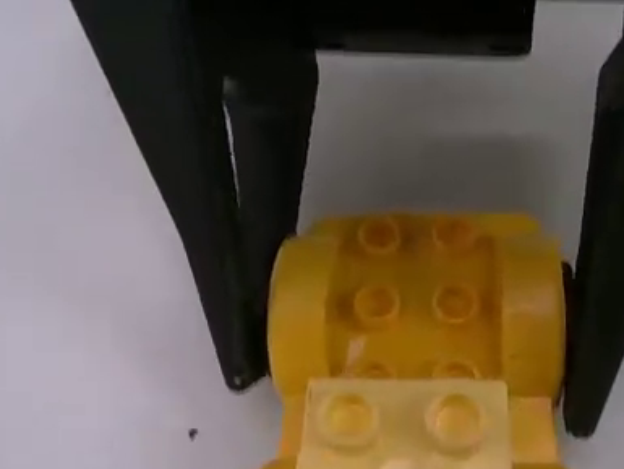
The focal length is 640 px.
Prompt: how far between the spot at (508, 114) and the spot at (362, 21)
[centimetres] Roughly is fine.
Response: 6

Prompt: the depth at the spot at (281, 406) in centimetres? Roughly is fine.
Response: 14

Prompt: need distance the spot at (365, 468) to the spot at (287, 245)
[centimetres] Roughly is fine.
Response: 5

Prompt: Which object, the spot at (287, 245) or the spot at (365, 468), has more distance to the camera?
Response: spot at (287, 245)

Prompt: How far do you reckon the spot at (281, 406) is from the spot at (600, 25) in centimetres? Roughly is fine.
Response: 15

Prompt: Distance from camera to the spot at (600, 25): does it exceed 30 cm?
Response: No.

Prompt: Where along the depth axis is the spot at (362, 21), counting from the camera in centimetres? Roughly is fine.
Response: 13

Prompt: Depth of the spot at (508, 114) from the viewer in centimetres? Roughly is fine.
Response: 18

